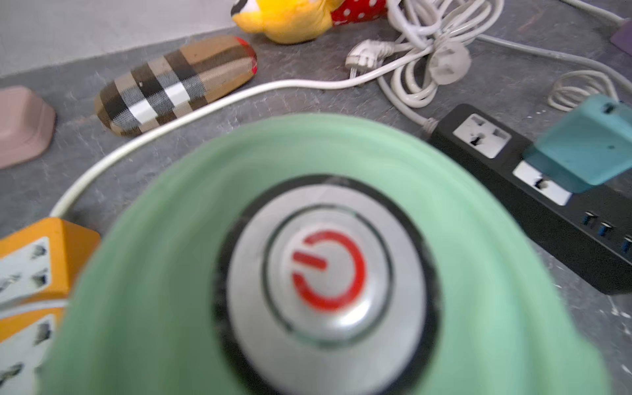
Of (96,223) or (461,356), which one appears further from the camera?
(96,223)

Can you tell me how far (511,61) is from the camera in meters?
0.276

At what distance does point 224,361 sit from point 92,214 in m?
0.186

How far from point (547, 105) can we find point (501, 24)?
0.539 ft

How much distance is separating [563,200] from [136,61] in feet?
1.501

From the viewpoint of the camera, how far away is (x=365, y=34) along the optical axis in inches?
12.10

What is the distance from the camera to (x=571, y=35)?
0.305 meters

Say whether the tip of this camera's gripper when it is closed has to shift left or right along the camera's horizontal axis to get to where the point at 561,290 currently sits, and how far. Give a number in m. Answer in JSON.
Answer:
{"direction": "right", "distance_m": 0.168}

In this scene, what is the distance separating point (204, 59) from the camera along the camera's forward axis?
22.6cm

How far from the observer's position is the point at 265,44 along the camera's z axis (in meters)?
0.297

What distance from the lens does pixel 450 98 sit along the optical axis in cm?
24.4

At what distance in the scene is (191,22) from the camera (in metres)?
0.334

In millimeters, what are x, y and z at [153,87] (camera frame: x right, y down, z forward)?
(-152, -89, 207)

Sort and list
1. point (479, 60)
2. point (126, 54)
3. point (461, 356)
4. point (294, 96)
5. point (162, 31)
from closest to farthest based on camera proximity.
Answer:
1. point (461, 356)
2. point (294, 96)
3. point (479, 60)
4. point (126, 54)
5. point (162, 31)

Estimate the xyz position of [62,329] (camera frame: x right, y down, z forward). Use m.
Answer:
(-0.085, 0.045, 0.075)

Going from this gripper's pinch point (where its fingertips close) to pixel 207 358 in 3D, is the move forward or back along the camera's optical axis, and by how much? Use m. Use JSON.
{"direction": "back", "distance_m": 0.024}

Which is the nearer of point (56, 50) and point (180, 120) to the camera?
point (180, 120)

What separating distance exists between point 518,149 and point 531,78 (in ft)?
0.527

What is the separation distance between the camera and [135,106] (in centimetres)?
20.2

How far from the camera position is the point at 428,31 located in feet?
0.713

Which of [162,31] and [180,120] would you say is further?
[162,31]

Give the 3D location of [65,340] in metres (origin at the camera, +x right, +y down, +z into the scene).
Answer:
(-0.083, 0.047, 0.073)

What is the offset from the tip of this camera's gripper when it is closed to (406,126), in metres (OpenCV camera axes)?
(0.092, -0.109, 0.129)

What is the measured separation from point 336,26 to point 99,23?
1.062 feet

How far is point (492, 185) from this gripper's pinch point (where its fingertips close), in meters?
0.164

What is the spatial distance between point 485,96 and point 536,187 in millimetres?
134

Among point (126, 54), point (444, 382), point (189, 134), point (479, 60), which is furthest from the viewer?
point (126, 54)
